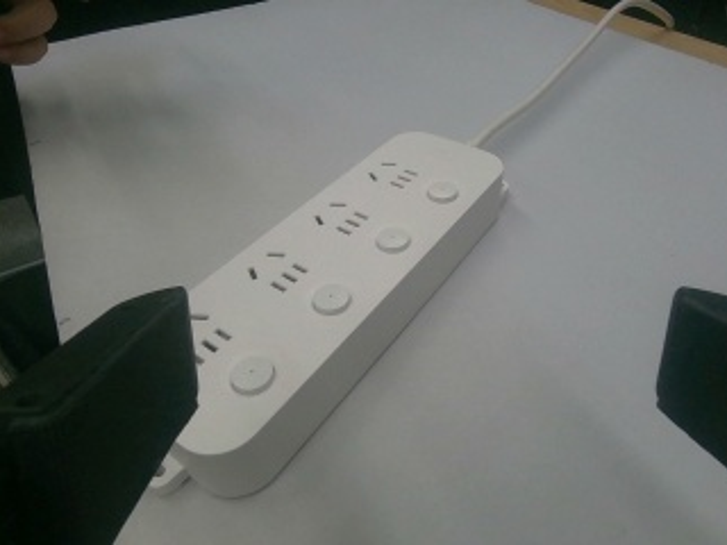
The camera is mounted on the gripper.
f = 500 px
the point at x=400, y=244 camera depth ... 0.209 meters.
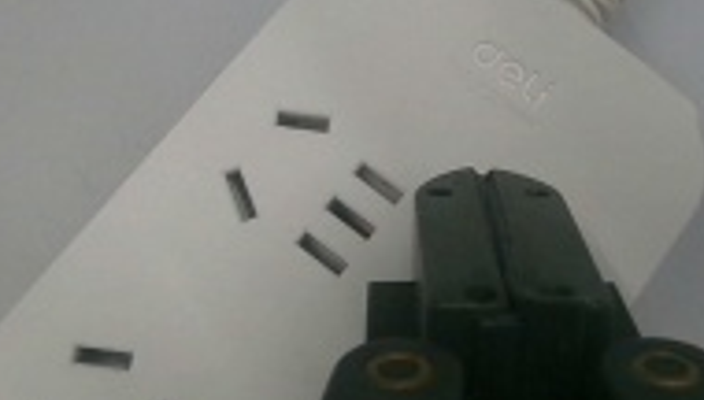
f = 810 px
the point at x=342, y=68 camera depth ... 0.119 meters.
